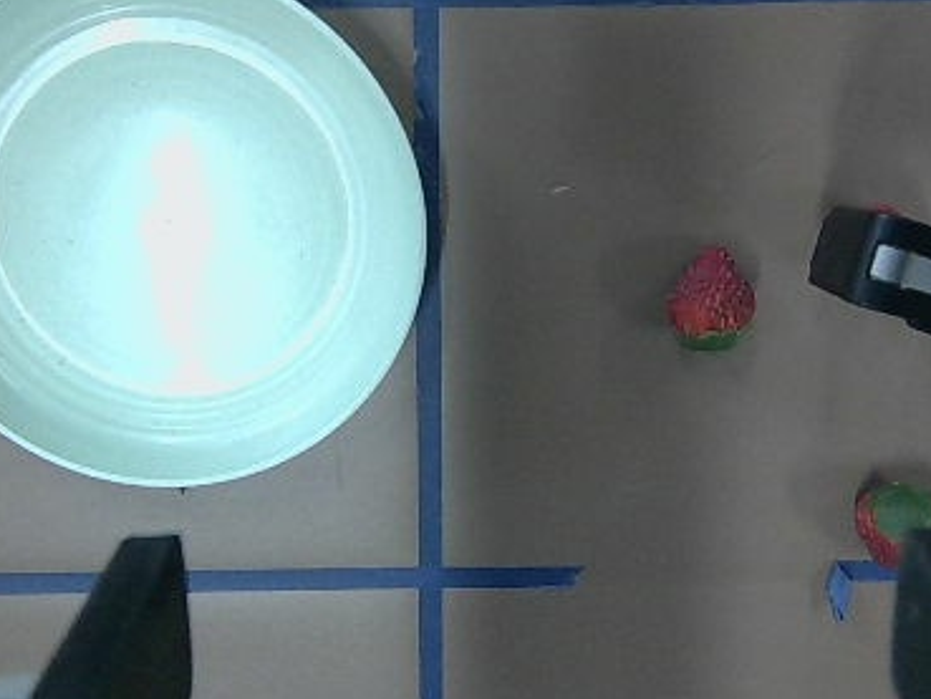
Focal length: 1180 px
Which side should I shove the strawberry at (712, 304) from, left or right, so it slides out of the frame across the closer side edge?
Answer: Left
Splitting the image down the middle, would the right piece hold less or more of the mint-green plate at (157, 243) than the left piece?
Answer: Less
